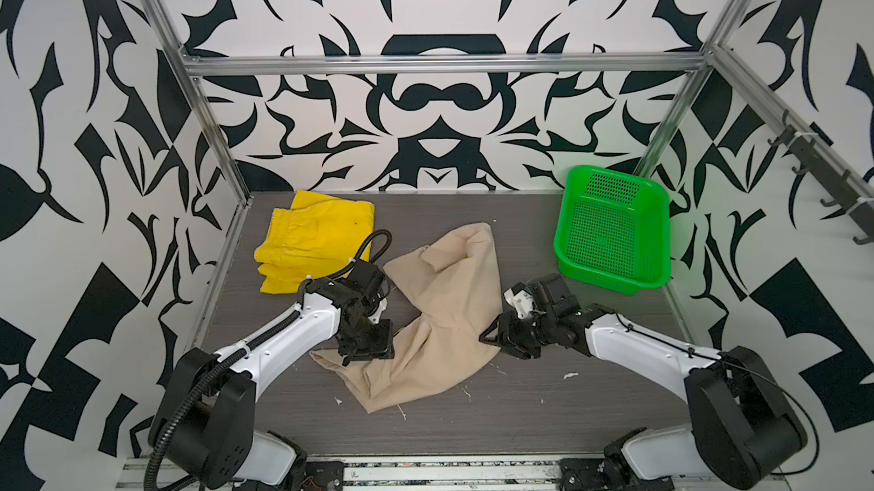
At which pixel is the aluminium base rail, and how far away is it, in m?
(312, 481), 0.750 m
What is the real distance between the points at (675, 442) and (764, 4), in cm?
85.4
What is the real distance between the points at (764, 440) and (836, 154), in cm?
52.3
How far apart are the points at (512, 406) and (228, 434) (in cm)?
59.8
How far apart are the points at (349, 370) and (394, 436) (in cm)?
15.8
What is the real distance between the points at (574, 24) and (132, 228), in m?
1.029
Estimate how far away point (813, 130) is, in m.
0.708
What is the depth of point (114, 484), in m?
0.756
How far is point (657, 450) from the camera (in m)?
0.580
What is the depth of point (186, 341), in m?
0.987
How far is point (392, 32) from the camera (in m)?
0.917
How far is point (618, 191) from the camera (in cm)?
119.2
